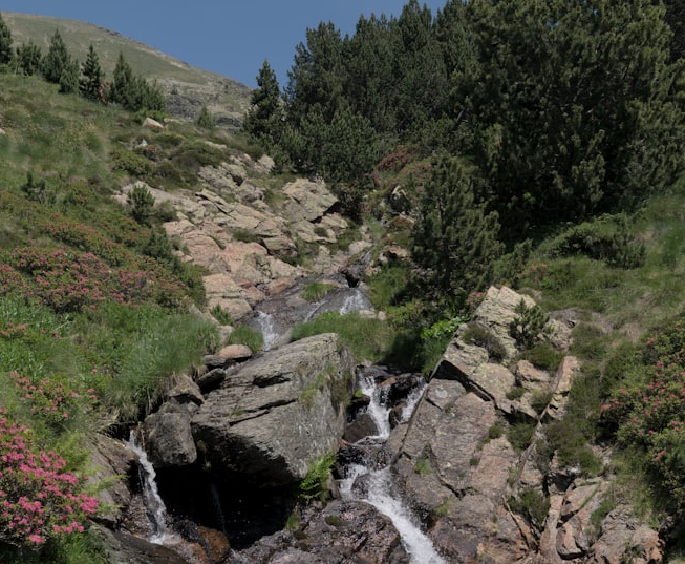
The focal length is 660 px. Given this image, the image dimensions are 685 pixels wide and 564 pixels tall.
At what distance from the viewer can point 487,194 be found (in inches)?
1044

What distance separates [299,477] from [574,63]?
61.6 ft

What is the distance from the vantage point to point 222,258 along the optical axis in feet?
104

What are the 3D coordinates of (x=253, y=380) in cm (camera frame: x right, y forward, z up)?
(-218, 1602, -241)

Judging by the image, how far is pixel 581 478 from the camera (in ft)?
47.8

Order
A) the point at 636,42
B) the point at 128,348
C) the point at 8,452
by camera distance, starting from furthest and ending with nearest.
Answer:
the point at 636,42 → the point at 128,348 → the point at 8,452

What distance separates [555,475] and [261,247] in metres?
22.6

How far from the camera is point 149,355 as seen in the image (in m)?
17.1

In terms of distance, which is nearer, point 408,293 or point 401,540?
point 401,540

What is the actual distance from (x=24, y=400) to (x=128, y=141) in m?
29.0

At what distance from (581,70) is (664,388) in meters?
14.5

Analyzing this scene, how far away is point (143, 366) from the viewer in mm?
16698

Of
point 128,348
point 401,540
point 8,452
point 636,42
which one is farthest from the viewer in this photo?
point 636,42

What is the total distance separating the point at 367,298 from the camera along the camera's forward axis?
2706 cm

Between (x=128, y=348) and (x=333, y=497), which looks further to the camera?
(x=128, y=348)

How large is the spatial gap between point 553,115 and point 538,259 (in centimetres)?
645

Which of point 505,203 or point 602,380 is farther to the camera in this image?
point 505,203

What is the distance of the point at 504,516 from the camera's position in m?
14.9

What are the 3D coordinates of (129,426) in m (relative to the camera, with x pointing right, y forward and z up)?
(-5.17, 15.92, -3.52)

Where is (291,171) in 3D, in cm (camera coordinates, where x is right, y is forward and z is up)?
(-348, 4439, 746)

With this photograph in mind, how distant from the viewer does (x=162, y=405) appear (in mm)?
15946

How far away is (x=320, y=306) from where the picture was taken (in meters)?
27.2

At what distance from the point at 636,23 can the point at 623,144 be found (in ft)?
13.9
